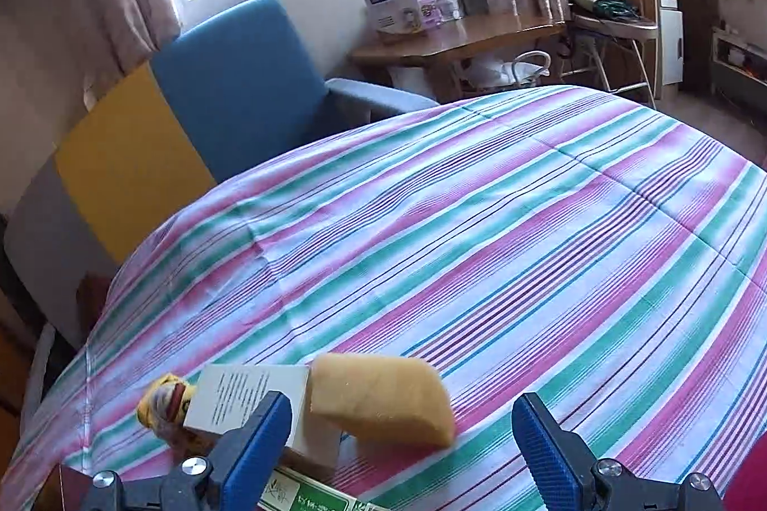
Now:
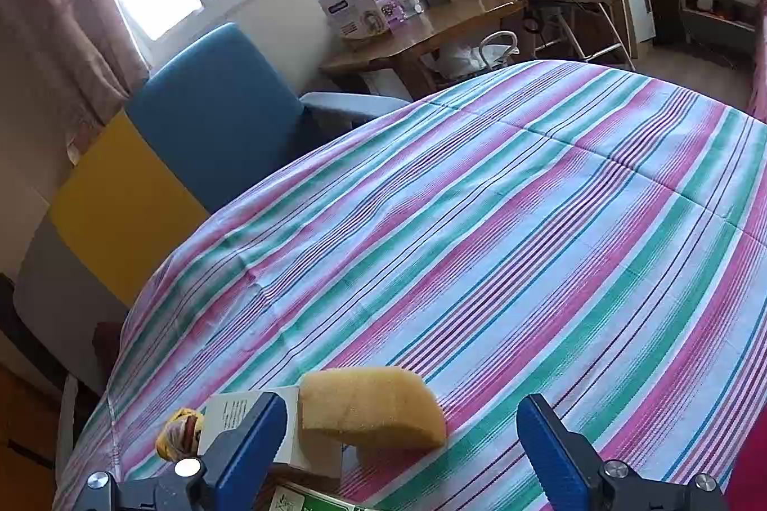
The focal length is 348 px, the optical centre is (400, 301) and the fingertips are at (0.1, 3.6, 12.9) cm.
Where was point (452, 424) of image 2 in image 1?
[461, 425]
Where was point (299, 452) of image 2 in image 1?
[302, 436]
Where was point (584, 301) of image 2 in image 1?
[601, 323]
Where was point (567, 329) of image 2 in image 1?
[582, 347]
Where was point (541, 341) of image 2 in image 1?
[556, 355]
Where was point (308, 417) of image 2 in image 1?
[318, 399]
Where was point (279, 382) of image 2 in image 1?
[278, 360]
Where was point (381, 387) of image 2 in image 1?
[404, 378]
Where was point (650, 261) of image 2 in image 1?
[664, 294]
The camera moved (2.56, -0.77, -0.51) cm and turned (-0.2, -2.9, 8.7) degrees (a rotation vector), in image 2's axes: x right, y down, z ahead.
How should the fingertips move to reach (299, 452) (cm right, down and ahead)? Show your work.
In image 1: (302, 436)
Lens distortion: too large to triangulate
Depth ≈ 18.0 cm
Right of the camera ≈ -5.8 cm
Down from the camera ≈ 8.7 cm
From the fingertips = (right, down, depth) − fingertips = (-5.8, 8.7, 18.0) − (0.1, 3.6, 12.9) = (-5.9, 5.1, 5.1) cm
Between the fingers? no
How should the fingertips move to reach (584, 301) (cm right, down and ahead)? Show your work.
In image 1: (601, 323)
Lens distortion: too large to triangulate
Depth ≈ 20.1 cm
Right of the camera ≈ 11.8 cm
Down from the camera ≈ 0.0 cm
From the fingertips = (right, down, depth) − fingertips = (11.8, 0.0, 20.1) − (0.1, 3.6, 12.9) = (11.7, -3.6, 7.2) cm
Between the fingers? no
